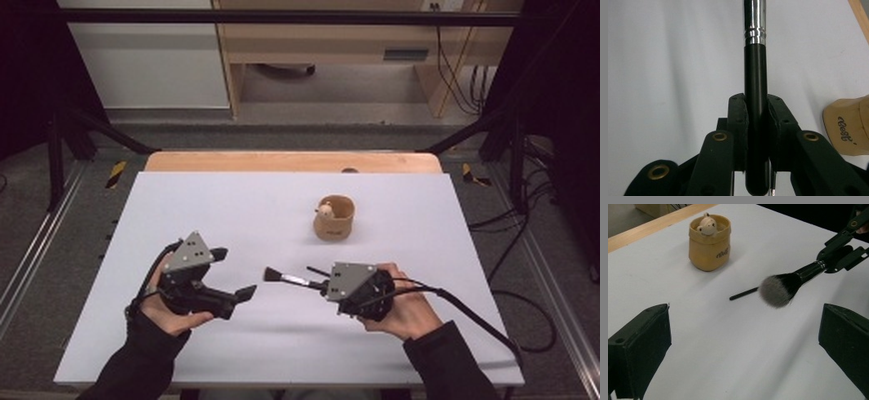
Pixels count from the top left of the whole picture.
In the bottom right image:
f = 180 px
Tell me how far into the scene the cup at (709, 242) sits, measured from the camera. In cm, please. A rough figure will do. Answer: 30 cm
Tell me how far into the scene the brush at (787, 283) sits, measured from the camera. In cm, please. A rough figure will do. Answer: 12 cm
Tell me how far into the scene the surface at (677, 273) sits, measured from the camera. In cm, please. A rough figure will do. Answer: 34 cm
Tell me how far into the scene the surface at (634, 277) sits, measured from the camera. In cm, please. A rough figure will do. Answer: 32 cm
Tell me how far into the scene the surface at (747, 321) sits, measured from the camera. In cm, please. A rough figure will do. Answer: 28 cm
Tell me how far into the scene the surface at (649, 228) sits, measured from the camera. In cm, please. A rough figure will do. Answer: 47 cm
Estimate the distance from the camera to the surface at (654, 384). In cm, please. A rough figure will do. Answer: 21 cm
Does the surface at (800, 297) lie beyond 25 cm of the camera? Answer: Yes
